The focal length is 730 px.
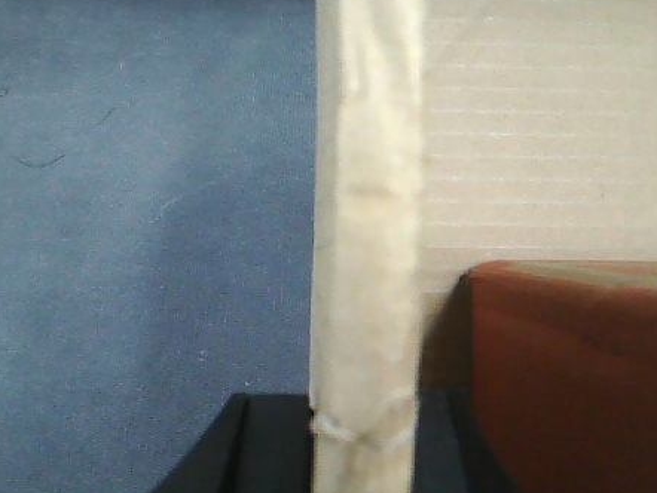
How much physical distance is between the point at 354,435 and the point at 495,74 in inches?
7.83

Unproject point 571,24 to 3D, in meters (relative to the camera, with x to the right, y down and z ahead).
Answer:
(0.085, -0.078, 0.257)

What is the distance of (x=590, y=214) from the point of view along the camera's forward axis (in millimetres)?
256

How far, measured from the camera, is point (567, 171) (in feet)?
0.842

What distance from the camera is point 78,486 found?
47.9 centimetres

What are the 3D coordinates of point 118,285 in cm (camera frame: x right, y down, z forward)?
(-16.0, 3.0, 56.2)

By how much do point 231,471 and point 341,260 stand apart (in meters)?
0.030

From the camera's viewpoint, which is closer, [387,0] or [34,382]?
[387,0]

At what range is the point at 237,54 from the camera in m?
0.726

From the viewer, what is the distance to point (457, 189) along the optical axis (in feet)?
0.837

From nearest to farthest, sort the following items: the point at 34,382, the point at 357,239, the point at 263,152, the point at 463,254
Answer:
the point at 357,239 → the point at 463,254 → the point at 34,382 → the point at 263,152

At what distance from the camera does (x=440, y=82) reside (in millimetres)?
257

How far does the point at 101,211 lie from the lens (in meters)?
0.600

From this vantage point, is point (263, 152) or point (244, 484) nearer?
point (244, 484)

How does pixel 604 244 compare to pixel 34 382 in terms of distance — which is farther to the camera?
pixel 34 382

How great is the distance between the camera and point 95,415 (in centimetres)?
50.4

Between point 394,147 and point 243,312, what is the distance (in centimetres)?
49.1

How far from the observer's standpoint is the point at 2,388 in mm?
505

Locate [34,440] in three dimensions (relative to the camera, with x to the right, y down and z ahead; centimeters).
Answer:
(-19.2, 12.7, 48.9)

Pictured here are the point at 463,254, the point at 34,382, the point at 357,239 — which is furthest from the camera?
the point at 34,382

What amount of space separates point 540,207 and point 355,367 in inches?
7.60

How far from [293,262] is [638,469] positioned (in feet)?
1.588

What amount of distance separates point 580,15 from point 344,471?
0.219 meters
